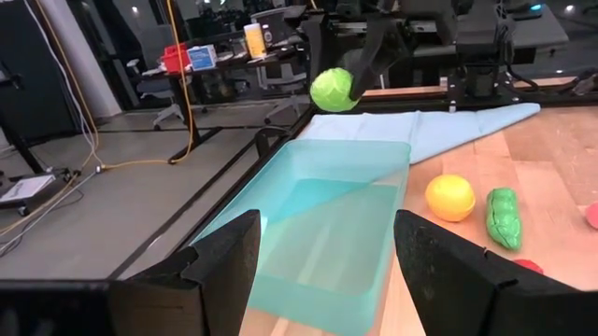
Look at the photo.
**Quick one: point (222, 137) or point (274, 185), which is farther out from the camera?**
point (222, 137)

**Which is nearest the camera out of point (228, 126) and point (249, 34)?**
point (249, 34)

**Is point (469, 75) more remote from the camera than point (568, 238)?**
yep

